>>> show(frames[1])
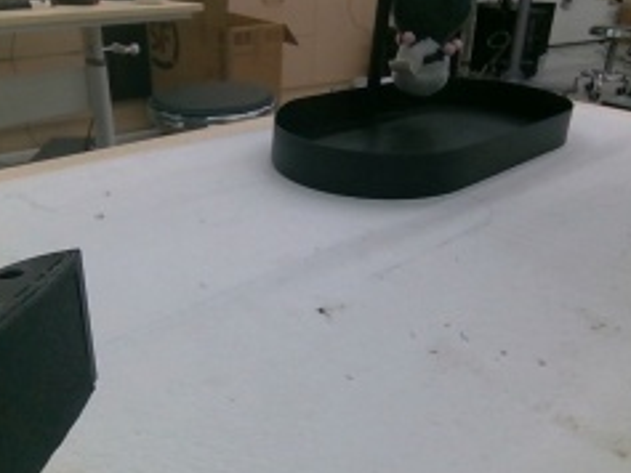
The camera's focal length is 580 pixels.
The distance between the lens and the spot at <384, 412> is 19 centimetres.
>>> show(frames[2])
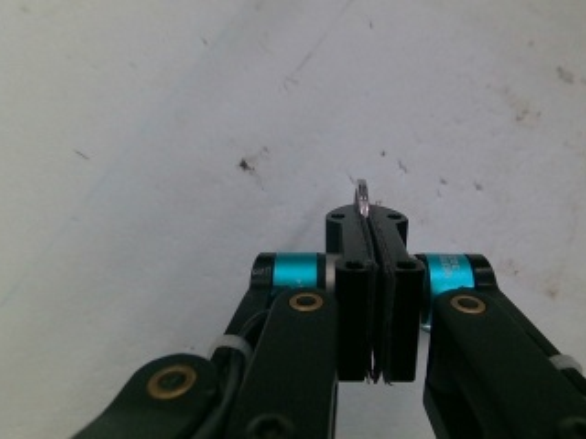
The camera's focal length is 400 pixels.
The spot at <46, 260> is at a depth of 14 centimetres.
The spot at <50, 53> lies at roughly 16 centimetres from the camera.
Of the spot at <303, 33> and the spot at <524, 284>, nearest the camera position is the spot at <524, 284>.
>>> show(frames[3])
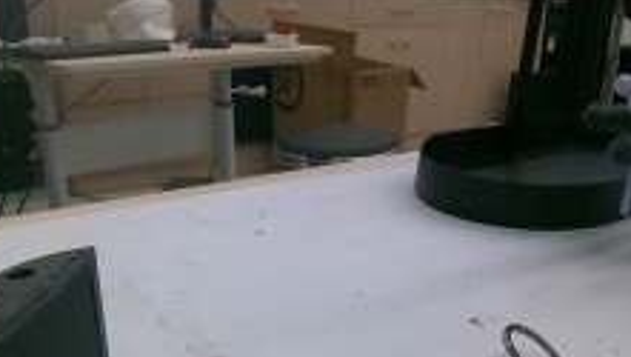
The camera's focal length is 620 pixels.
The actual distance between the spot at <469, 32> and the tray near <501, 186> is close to 301 centimetres.
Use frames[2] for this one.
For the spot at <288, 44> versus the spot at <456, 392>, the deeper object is the spot at <288, 44>.
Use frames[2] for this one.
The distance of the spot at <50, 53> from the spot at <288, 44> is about 9 centimetres.
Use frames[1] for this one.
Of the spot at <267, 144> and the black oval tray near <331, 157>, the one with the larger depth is the spot at <267, 144>.
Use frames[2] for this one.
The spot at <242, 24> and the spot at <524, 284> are 15 centimetres apart.
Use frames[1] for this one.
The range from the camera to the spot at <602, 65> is 409 centimetres.
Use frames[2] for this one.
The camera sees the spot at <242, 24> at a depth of 17 centimetres.
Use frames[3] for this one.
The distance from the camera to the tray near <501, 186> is 39 centimetres.
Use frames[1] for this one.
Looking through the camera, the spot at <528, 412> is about 20 centimetres away.
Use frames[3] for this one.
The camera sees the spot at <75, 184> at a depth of 220 centimetres.
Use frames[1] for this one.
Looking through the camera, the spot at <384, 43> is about 49 centimetres away.
